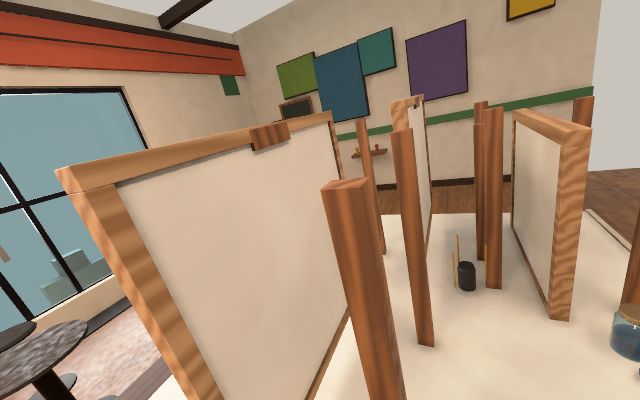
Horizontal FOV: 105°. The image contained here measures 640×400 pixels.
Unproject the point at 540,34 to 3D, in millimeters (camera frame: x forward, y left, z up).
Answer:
(3345, -3001, 2253)

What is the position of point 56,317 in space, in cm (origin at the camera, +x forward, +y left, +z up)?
(282.1, 302.5, -134.9)

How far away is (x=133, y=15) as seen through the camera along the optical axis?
144.25 inches

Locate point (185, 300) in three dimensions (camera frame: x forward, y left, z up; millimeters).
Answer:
(433, 237, -177)

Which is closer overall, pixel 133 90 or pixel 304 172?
pixel 304 172

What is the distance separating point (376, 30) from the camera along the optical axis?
414.4 cm

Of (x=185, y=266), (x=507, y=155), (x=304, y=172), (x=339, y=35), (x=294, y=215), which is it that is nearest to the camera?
(x=185, y=266)

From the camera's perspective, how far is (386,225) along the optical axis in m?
2.00

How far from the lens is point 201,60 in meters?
4.56

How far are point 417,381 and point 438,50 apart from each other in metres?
4.41

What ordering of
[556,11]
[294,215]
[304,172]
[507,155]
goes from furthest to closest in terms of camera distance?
1. [507,155]
2. [556,11]
3. [304,172]
4. [294,215]

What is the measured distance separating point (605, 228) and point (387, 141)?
364.6 centimetres

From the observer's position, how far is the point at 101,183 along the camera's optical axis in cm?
33.0

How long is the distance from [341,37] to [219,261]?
4996mm

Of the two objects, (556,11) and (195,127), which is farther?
(195,127)

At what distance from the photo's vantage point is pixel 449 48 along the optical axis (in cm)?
372.6

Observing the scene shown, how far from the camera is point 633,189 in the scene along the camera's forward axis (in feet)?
10.08

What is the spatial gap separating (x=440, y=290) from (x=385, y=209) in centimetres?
303.5

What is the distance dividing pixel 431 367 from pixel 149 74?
4.95 meters

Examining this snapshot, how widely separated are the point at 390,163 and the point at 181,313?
485.6cm

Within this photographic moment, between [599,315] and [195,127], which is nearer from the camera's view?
[599,315]

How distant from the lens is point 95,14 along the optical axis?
326.7cm

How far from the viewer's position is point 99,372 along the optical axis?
88.85 inches
